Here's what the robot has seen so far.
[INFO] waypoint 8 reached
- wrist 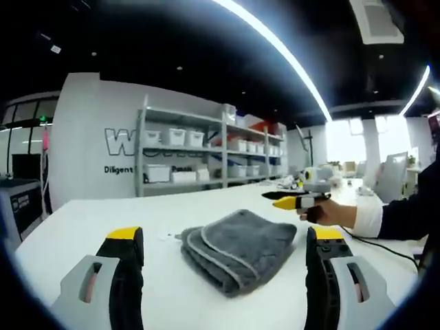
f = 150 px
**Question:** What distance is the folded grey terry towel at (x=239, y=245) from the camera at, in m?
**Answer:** 0.2

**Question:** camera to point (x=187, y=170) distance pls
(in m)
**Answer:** 2.9

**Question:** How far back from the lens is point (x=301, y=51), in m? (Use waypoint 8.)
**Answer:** 1.7

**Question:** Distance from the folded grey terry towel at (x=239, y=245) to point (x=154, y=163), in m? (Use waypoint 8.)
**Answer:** 2.6

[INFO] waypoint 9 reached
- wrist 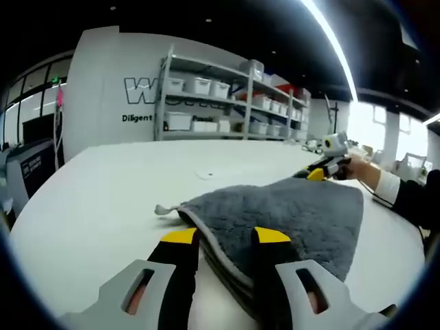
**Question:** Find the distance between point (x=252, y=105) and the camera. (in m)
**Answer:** 2.5

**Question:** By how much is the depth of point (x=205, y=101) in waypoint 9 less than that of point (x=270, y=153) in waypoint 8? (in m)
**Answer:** 1.3

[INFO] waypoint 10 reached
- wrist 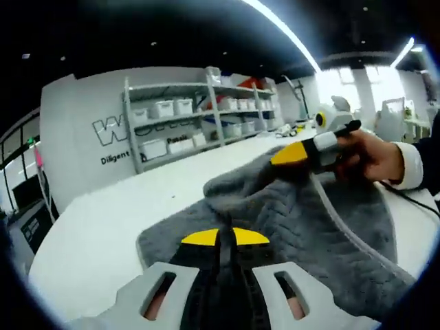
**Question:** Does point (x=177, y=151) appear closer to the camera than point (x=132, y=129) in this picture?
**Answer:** Nope

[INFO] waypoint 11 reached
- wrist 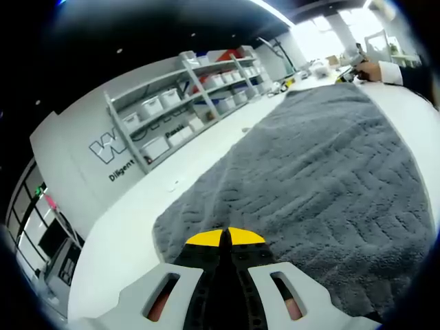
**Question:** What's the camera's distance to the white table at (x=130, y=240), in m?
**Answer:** 0.2

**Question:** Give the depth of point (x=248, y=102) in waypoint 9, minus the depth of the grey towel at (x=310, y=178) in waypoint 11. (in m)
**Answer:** 2.3

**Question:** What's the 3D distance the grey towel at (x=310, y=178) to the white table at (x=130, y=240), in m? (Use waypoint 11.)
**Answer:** 0.3

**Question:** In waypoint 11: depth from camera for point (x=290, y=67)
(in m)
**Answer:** 1.6

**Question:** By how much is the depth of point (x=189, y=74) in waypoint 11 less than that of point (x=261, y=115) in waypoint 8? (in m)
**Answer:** 2.4

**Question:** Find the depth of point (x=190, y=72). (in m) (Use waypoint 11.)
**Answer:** 2.2

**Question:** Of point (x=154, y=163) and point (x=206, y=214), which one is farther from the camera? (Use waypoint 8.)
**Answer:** point (x=154, y=163)

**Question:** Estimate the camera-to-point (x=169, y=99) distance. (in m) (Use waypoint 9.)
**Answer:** 2.2

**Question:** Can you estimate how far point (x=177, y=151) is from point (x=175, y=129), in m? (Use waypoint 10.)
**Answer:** 0.6

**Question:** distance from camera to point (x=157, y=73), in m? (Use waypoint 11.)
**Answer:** 2.5

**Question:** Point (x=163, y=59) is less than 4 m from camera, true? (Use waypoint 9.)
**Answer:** Yep

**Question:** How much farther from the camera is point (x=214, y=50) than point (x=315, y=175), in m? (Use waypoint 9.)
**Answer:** 2.1

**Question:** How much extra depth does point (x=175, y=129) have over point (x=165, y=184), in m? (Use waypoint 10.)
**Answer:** 2.2

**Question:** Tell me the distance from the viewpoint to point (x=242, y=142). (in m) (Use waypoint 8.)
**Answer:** 3.2

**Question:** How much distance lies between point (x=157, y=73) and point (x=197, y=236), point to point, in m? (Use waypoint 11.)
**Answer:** 3.4

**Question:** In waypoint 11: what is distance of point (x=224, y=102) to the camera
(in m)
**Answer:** 2.9

